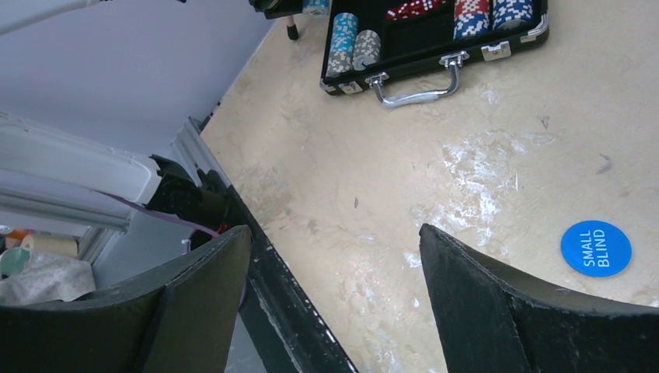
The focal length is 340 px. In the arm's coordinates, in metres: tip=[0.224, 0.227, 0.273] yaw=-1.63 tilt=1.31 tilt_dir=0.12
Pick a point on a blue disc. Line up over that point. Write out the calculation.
Blue disc: pixel (596, 246)
Going straight down, the gripper lands at: (477, 305)
Offset right in the image ≈ 0.112 m
Offset up in the image ≈ 0.041 m
Image right, in the arm's axes = (cos(yaw), sin(yaw)) = (cos(-1.63), sin(-1.63)) = (-0.059, -0.998)
Image up, in the arm's axes = (-sin(yaw), cos(yaw)) = (0.998, -0.059)
Move = offset right × image right + offset up × image up = 0.112 × (-0.059, -0.998) + 0.041 × (0.998, -0.059) = (0.034, -0.114) m
New position = tip + move = (0.224, 0.227) + (0.034, -0.114) = (0.258, 0.113) m
Distance to move = √(0.034² + (-0.114)²) = 0.119 m
Lined up to begin with (within 0.02 m)? 0.119 ≥ 0.02, so no
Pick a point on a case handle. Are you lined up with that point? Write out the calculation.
Case handle: pixel (451, 61)
Going straight down, the gripper lands at: (477, 305)
Offset right in the image ≈ 0.031 m (measured in the arm's xy plane; from this camera angle, the point appears left of the landing spot)
Offset up in the image ≈ 0.269 m
Image right, in the arm's axes = (cos(yaw), sin(yaw)) = (cos(-1.63), sin(-1.63)) = (-0.059, -0.998)
Image up, in the arm's axes = (-sin(yaw), cos(yaw)) = (0.998, -0.059)
Move = offset right × image right + offset up × image up = 0.031 × (-0.059, -0.998) + 0.269 × (0.998, -0.059) = (0.267, -0.047) m
New position = tip + move = (0.224, 0.227) + (0.267, -0.047) = (0.491, 0.180) m
Distance to move = √(0.267² + (-0.047)²) = 0.271 m
Lined up (within 0.02 m)? 0.271 ≥ 0.02, so no
